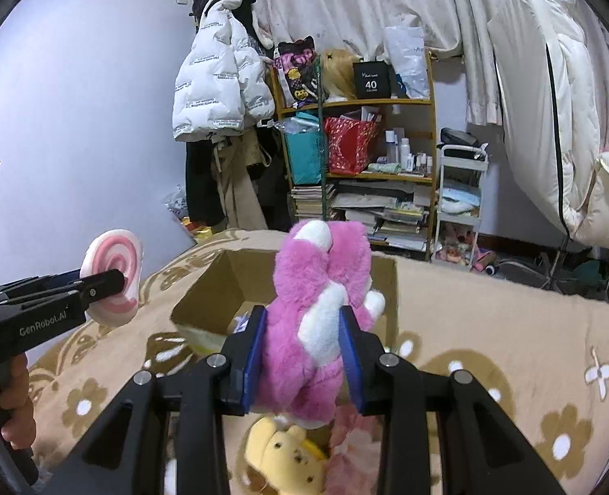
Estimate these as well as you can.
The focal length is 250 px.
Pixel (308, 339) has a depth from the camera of 10.2 cm.
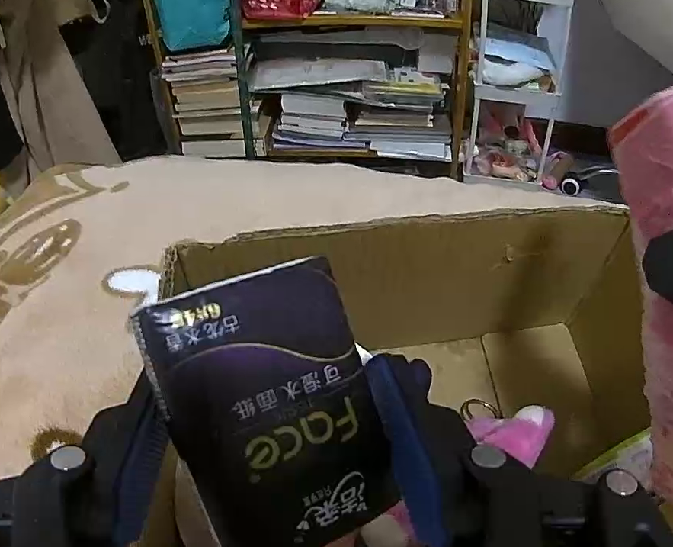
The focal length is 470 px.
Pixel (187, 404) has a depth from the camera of 8.6 cm.
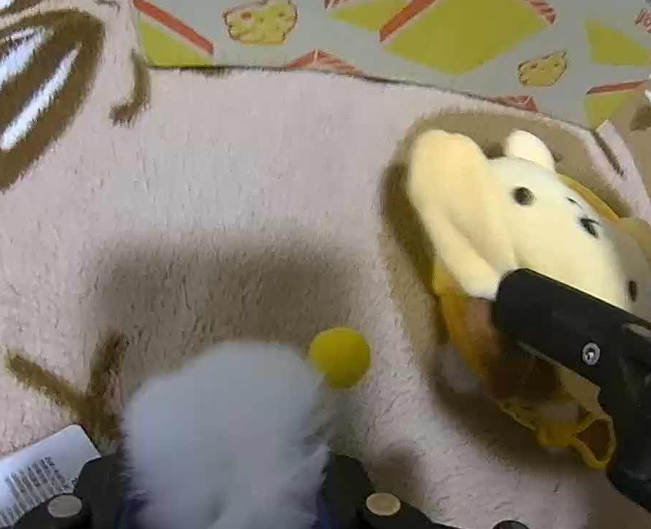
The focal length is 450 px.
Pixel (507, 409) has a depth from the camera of 13.6 cm.
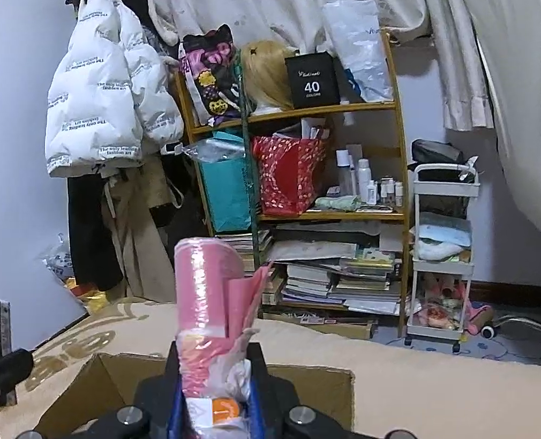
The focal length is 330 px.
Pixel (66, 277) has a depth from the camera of 109.2 cm.
